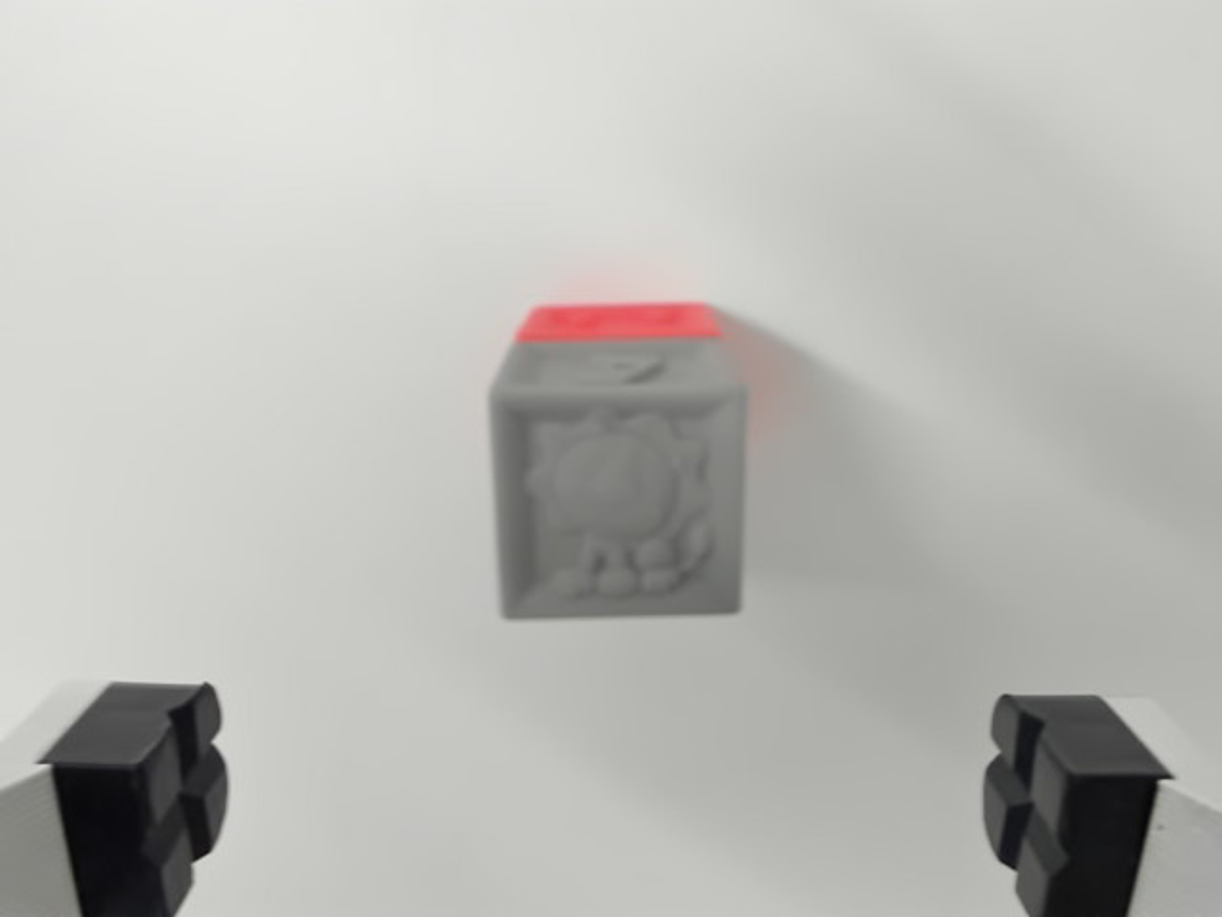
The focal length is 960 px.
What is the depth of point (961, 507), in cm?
31.9
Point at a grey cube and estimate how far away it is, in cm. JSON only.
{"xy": [617, 405], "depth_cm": 20.6}
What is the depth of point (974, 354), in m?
0.304
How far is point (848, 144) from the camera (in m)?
0.287
